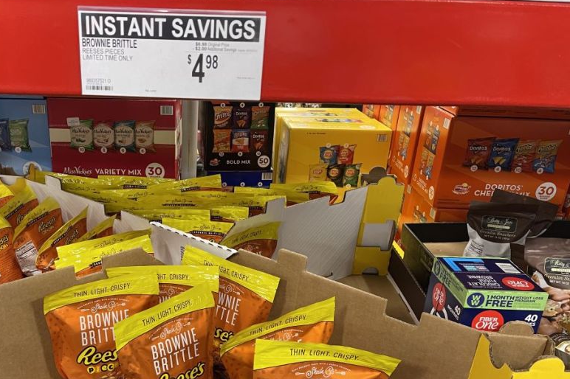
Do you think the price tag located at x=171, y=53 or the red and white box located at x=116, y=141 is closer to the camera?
the price tag
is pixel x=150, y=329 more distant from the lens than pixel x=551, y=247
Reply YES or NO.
NO
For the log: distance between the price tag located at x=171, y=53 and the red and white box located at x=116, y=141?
49.0 inches
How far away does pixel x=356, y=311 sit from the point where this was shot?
44.7 inches
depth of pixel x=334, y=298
44.3 inches
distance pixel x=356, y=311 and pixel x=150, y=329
12.0 inches
